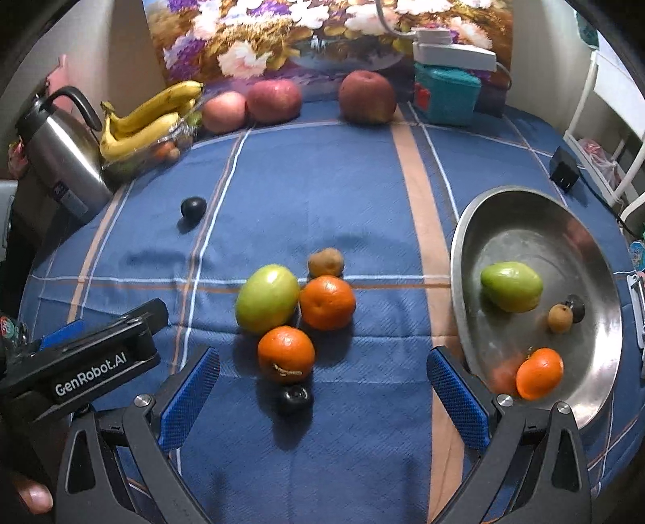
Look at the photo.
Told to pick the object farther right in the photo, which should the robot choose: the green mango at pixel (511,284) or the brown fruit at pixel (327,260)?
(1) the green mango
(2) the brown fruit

1

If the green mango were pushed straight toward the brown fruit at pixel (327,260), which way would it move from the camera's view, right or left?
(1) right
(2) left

2

